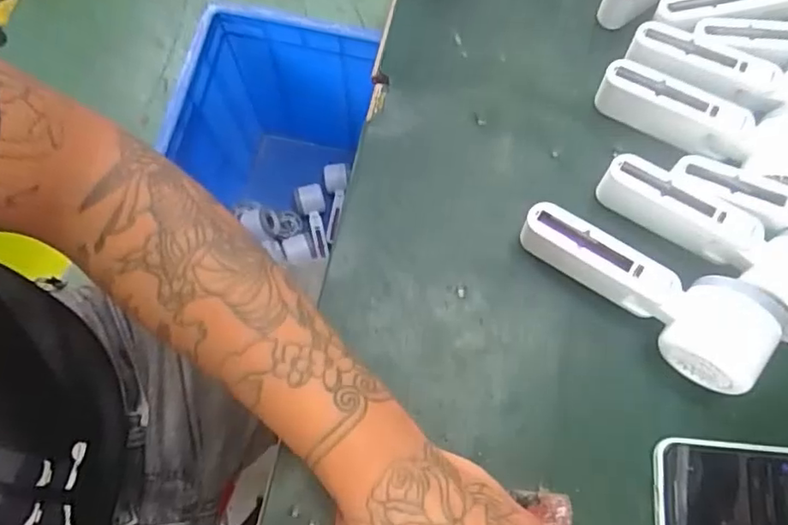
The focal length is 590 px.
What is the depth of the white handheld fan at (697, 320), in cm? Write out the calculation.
Edges: (520, 235), (777, 349)
Real span ~ 18.0 cm
Span in pixels = sqrt((777 - 520)**2 + (349 - 235)**2) = 281 px
Distance from the camera = focal length * real span / span in pixels = 590 * 18.0 / 281 = 37.8 cm
